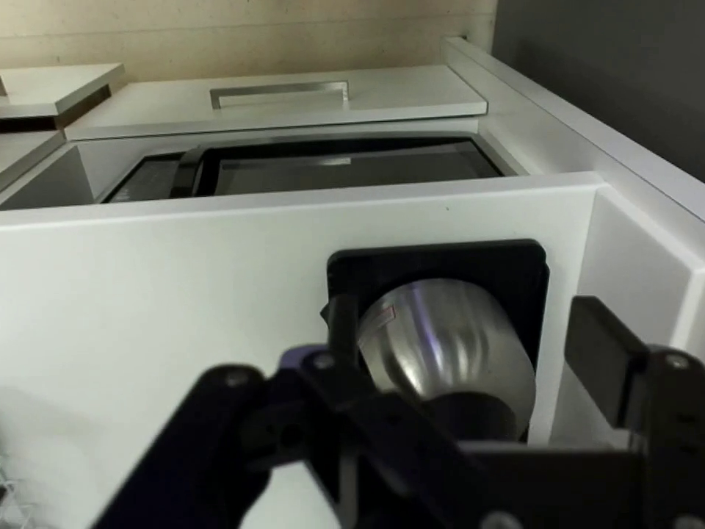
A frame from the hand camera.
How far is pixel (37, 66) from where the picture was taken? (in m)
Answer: 1.220 m.
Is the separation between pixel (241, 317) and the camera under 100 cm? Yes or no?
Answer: Yes.
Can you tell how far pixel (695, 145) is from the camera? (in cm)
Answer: 61.8 cm.
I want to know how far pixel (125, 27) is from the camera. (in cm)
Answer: 118.3 cm.
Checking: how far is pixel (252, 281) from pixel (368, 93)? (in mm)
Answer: 588 mm.
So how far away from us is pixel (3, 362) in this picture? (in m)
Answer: 0.562 m.
